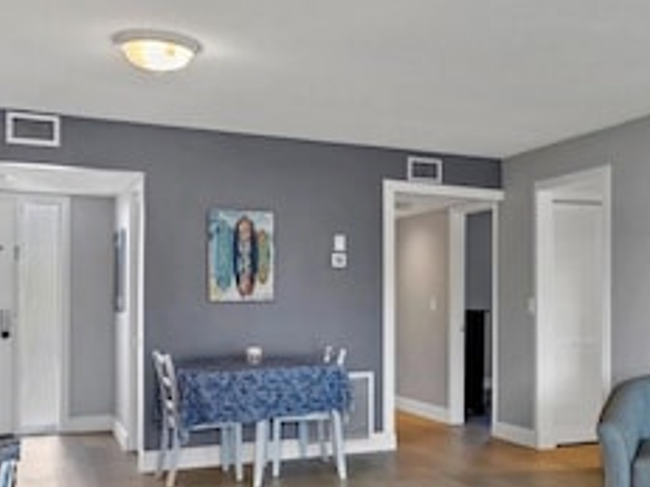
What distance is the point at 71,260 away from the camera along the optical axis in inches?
312

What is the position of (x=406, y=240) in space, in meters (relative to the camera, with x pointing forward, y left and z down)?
(9.12, -0.88, -0.02)

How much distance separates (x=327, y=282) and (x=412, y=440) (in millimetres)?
1512

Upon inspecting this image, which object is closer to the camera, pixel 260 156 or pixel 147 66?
pixel 147 66

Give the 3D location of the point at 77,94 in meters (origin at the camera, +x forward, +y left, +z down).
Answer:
(5.37, 1.32, -0.82)

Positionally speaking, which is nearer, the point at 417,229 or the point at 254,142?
the point at 254,142

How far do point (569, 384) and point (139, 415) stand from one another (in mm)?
3085

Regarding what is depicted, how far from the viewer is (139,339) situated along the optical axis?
20.2 ft

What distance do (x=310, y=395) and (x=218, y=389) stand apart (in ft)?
1.83

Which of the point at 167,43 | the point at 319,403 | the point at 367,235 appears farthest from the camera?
the point at 367,235

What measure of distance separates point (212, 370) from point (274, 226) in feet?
4.27

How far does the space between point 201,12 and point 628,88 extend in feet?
7.34

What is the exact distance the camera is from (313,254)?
6434mm

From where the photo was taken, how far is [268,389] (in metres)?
5.40

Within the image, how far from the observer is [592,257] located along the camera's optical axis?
256 inches

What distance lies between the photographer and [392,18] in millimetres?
3620

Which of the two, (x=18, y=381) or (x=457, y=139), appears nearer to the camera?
(x=457, y=139)

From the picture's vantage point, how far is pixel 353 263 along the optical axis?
6.50 meters

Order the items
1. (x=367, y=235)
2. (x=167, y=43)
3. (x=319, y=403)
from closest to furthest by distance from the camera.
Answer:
1. (x=167, y=43)
2. (x=319, y=403)
3. (x=367, y=235)

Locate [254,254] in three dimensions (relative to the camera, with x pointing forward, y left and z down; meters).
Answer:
(6.31, 0.45, 0.09)

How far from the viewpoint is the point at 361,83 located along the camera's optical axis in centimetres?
470

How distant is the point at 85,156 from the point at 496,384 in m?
3.41

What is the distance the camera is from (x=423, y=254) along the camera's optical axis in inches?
342
